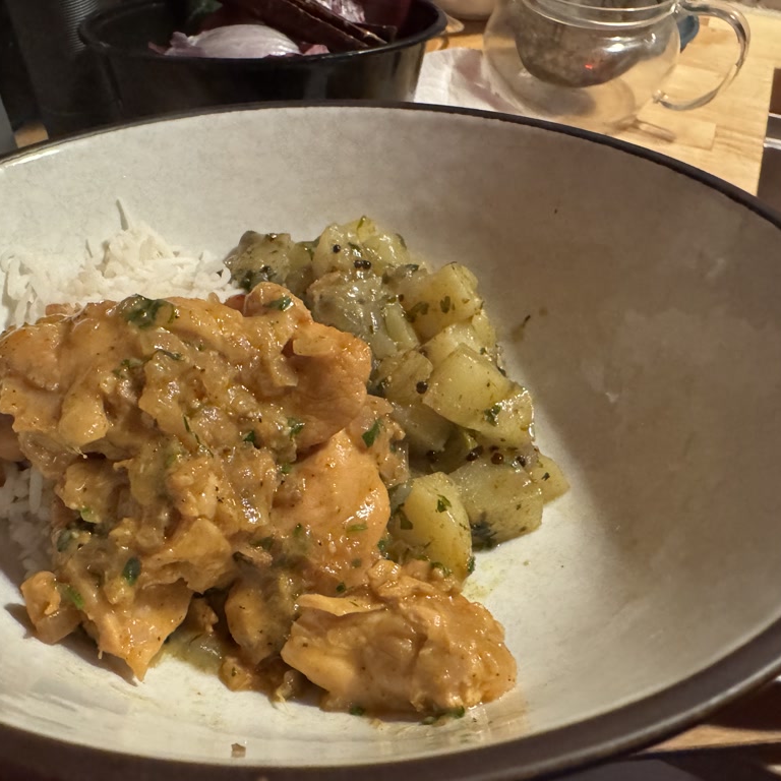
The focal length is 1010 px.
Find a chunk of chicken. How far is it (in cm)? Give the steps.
Pixel: (400, 647)
Opposite edges: (291, 635), (512, 659)
Size in pixels = √((512 − 291)² + (659 − 635)²) = 222 px
True size ≈ 5.3 cm
Distance = focal length × true size ÷ size in pixels = 1010 × 5.3 ÷ 222 = 24.1 cm
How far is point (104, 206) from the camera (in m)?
0.324
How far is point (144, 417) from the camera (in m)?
0.247
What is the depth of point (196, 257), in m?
0.338
